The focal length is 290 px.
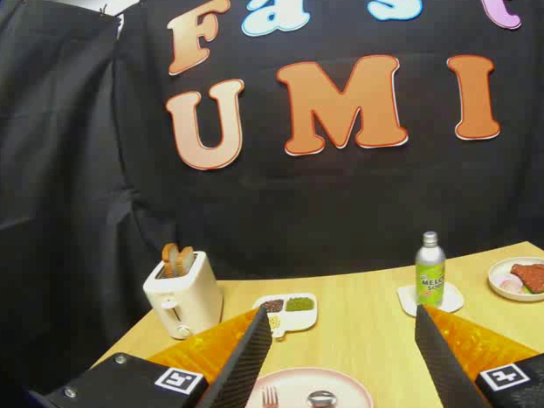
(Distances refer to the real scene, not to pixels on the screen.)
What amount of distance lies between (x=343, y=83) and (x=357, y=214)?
0.439m

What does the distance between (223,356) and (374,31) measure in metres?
0.928

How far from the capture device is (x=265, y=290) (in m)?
0.749

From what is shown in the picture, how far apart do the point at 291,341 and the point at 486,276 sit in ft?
1.607

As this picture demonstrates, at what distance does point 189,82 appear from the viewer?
88.2 centimetres

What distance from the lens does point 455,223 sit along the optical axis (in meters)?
0.708

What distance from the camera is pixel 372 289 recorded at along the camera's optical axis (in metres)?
0.636

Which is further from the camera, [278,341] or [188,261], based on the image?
[188,261]

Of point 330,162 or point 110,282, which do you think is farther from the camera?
point 110,282

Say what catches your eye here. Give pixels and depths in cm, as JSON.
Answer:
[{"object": "wooden desk", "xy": [380, 330], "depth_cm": 47.5}, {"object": "white coaster", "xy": [450, 300], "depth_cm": 48.6}]

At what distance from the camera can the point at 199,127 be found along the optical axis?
0.890m

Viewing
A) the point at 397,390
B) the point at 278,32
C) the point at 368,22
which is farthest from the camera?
the point at 278,32

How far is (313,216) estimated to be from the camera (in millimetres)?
827

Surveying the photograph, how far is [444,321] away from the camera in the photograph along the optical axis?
0.353 ft

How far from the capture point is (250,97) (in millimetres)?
822

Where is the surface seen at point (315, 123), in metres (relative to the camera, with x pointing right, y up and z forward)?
(0.117, 0.263, 0.781)

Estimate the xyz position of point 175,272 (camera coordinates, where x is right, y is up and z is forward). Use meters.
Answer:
(-0.214, -0.165, 0.582)

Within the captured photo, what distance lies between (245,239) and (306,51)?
69.2 centimetres
